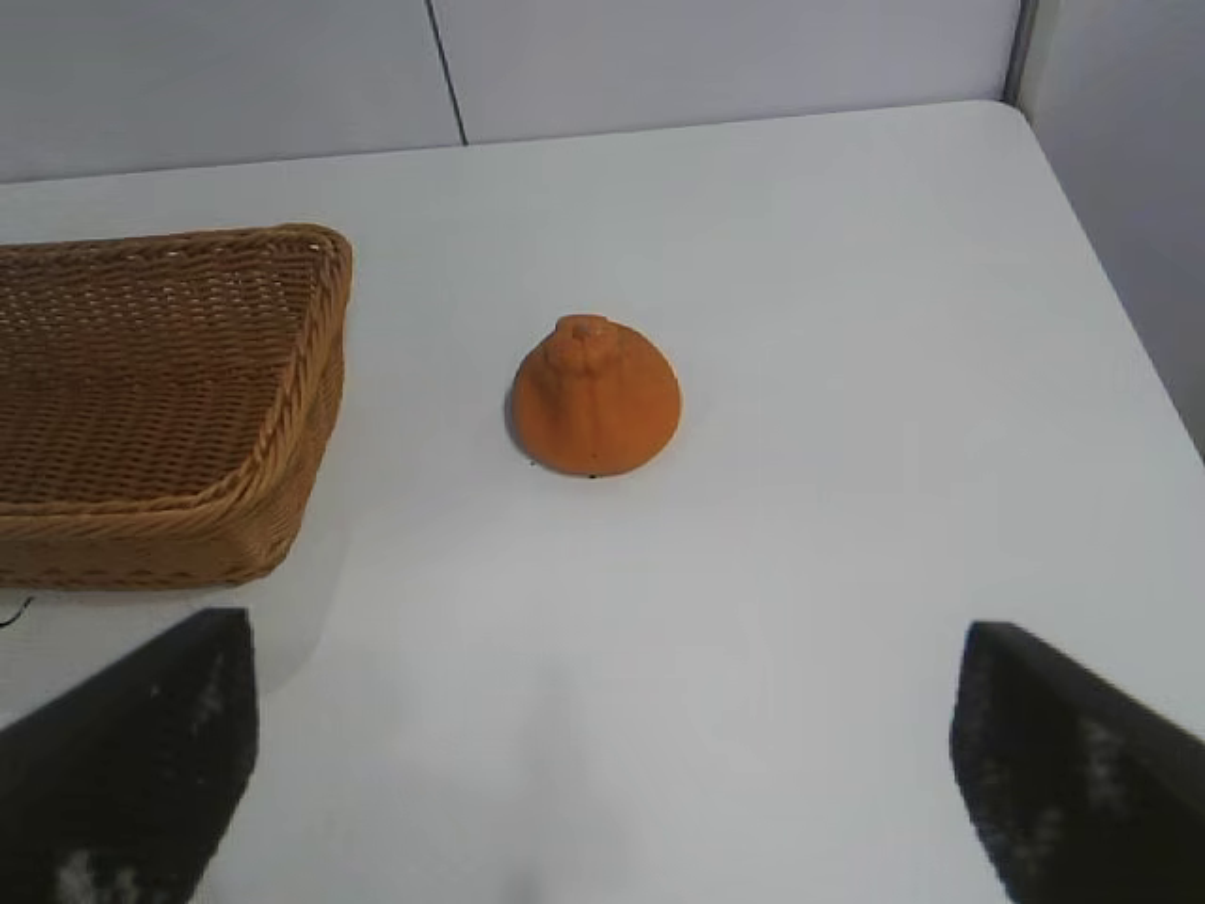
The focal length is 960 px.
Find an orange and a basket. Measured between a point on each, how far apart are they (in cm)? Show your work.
Orange: at (597, 396), depth: about 49.8 cm
Basket: at (172, 396), depth: about 57.8 cm
Offset in the image plane: about 25.4 cm
Depth offset = 57.8 - 49.8 = 8.0 cm
Total distance = sqrt(offset in the image plane^2 + depth offset^2) = sqrt(25.4^2 + 8.0^2) = 26.6 cm
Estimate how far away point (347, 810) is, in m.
0.40
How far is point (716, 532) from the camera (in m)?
0.49
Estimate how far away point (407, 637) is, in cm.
46.0
